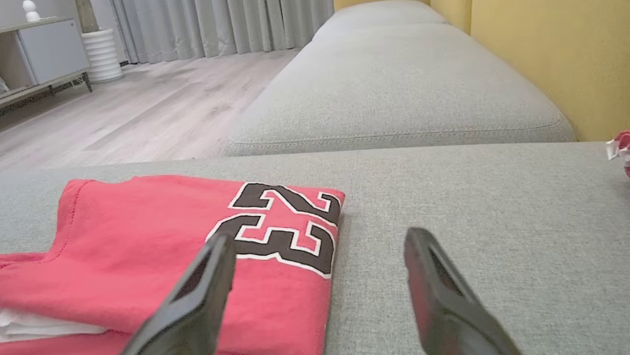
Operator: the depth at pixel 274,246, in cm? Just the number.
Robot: 23.7
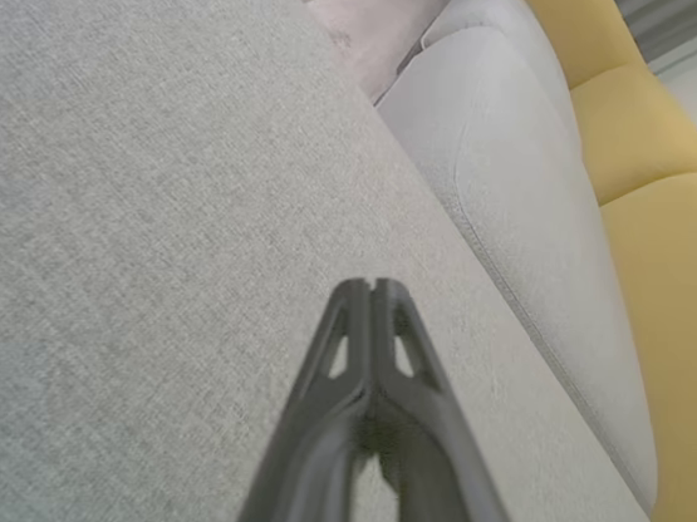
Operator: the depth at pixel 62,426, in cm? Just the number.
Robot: 14.6
